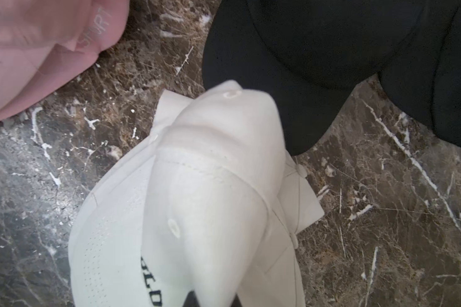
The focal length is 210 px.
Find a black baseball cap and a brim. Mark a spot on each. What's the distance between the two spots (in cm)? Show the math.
Black baseball cap: pixel (298, 48), depth: about 19.4 cm
Brim: pixel (238, 59), depth: about 21.5 cm
Offset across the image: about 5.3 cm
Depth offset = 21.5 - 19.4 = 2.1 cm
Distance = sqrt(offset across the image^2 + depth offset^2) = sqrt(5.3^2 + 2.1^2) = 5.7 cm
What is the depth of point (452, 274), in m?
0.319
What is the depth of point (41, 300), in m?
0.208
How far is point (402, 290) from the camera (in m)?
0.300
